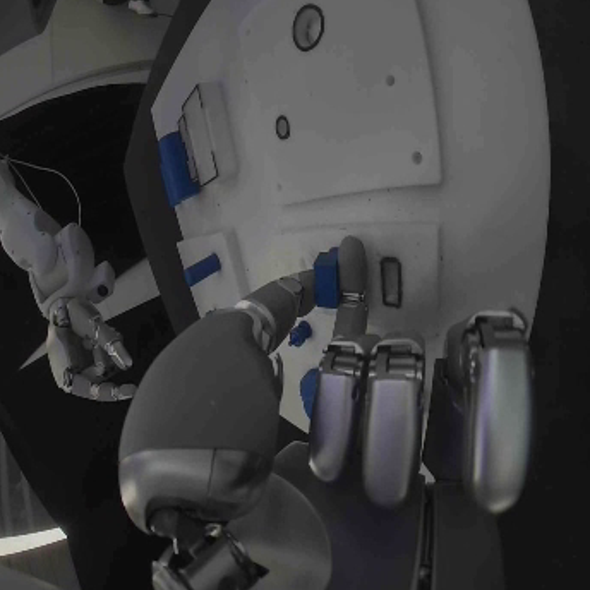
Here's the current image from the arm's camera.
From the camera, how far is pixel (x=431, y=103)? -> 7.5 centimetres
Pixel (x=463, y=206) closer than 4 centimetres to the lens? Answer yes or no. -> no
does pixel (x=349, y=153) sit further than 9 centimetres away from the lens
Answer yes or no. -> yes
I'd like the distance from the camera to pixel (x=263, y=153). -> 14.8 centimetres
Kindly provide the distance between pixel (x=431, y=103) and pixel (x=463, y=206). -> 4.0 centimetres
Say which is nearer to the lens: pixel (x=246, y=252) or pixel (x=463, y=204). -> pixel (x=463, y=204)
